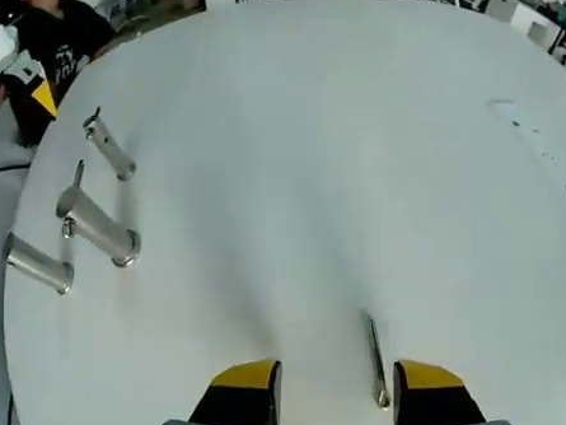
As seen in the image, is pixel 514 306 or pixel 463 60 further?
pixel 463 60

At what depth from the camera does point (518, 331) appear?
0.351ft

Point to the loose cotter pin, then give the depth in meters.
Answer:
(375, 359), 0.115 meters

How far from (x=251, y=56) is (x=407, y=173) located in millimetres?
223

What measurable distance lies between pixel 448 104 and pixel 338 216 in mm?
173

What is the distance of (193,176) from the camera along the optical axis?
186 mm

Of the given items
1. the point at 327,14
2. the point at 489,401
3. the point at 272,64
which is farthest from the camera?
the point at 327,14

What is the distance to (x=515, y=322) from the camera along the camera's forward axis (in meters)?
0.110

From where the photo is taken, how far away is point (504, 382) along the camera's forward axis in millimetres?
94

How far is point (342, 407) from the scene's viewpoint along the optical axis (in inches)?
4.13

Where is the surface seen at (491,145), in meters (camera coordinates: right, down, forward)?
(0.181, -0.067, 0.183)

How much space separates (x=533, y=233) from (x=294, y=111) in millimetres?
214

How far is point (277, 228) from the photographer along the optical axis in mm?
158

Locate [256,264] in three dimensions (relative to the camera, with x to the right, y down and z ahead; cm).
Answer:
(-1.5, 2.8, 14.8)

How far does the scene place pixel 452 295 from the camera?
12.6cm

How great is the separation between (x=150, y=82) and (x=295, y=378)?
339 millimetres

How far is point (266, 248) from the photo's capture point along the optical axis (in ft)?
0.501
